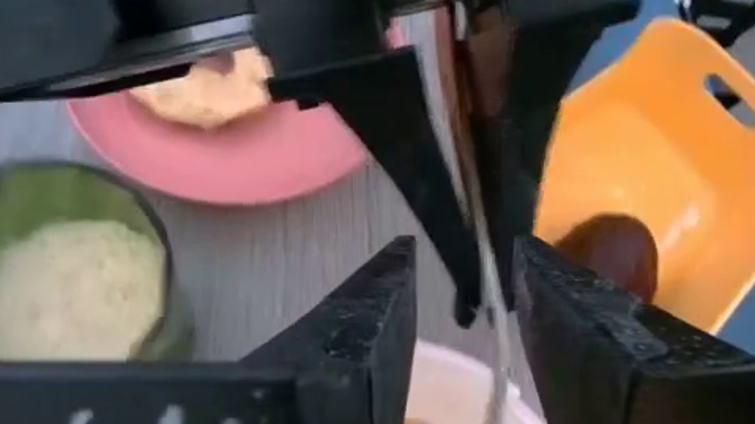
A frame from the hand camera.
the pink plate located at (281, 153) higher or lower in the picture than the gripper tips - higher
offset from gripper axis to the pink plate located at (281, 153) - left 3.9 in, down 1.5 in
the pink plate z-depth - 12.3 in
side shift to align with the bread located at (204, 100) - left 5.5 in
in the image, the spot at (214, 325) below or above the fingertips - below
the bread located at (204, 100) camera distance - 11.7 in
